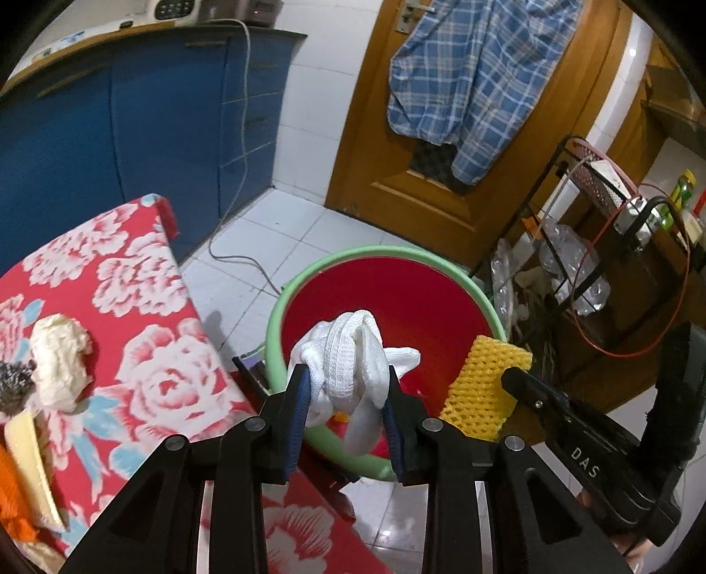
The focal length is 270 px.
Could you tell me how far apart the spot at pixel x=246, y=288 and the spot at pixel x=144, y=241 really are? Estimated: 675 mm.
I want to know how far the spot at pixel x=298, y=216 is from the camera. About 1162 mm.
farther from camera: the spot at pixel x=560, y=290 or the spot at pixel x=246, y=288? The spot at pixel x=246, y=288, I'd say.
Which of the spot at pixel x=144, y=241 or the spot at pixel x=444, y=307 is the shorter distance from the camera? That would be the spot at pixel x=144, y=241.
